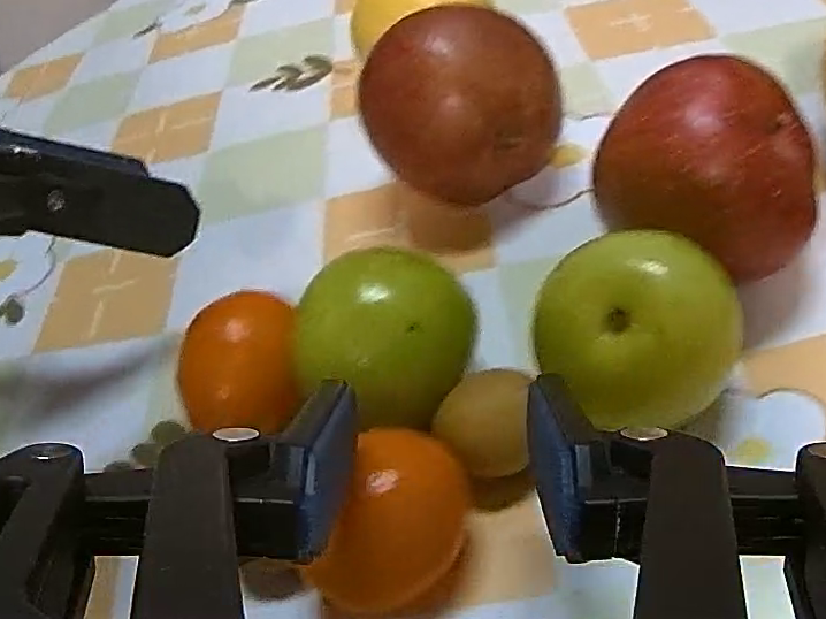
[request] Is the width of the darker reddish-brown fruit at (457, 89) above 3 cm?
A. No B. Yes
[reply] B
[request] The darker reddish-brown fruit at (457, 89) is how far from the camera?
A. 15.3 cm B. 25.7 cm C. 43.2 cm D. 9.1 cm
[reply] B
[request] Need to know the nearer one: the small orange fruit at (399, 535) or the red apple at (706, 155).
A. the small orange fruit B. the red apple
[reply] A
